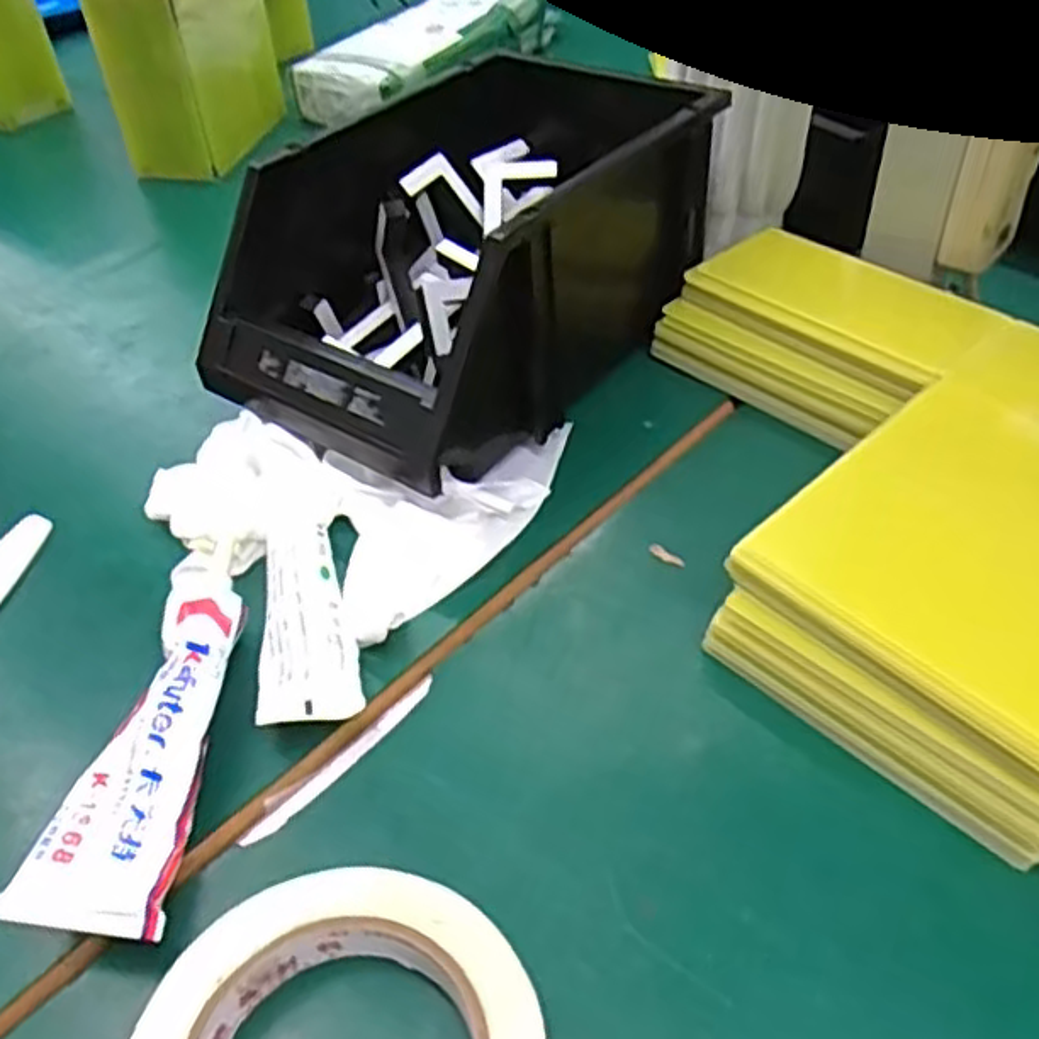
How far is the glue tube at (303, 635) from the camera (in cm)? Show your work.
Edge pixels: (302, 521), (312, 722)
Actual size ≈ 8.3 cm
Apparent size = √((312 - 302)² + (722 - 521)²) = 201 px
Focal length ≈ 970 px
Depth = focal length · actual size / apparent size = 970 · 8.3 / 201 = 40.1 cm
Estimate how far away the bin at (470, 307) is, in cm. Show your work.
Edge pixels: (223, 253), (704, 253)
Actual size ≈ 25.3 cm
Apparent size = 704 - 223 = 481 px
Depth = focal length · actual size / apparent size = 970 · 25.3 / 481 = 51.0 cm
